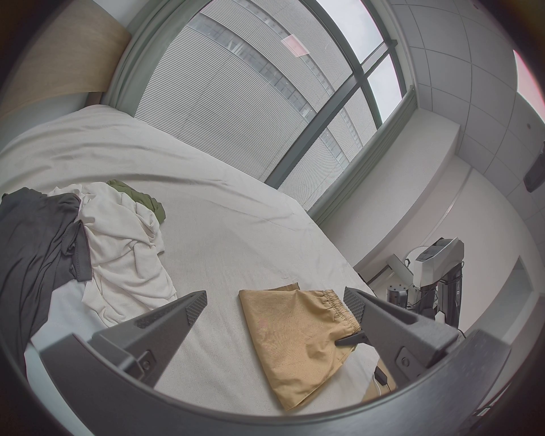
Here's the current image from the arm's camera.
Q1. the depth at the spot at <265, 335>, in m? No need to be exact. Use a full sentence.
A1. The spot at <265, 335> lies at roughly 0.23 meters from the camera.

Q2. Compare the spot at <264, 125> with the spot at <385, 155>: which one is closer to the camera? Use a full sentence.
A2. Of the spot at <385, 155> and the spot at <264, 125>, the one nearer the lens is the spot at <264, 125>.

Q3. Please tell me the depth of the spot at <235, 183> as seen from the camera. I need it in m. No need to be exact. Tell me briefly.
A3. The spot at <235, 183> is at a depth of 0.83 meters.

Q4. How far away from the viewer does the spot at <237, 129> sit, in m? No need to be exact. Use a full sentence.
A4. Measured from the camera, the spot at <237, 129> is 1.08 meters away.

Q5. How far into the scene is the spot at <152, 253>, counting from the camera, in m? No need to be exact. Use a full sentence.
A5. The camera sees the spot at <152, 253> at a depth of 0.21 meters.

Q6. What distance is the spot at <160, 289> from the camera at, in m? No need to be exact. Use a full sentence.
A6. The range from the camera to the spot at <160, 289> is 0.18 meters.

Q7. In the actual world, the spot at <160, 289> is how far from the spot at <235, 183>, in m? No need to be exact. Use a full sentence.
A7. In the real scene, the spot at <160, 289> and the spot at <235, 183> are separated by 0.72 meters, point to point.

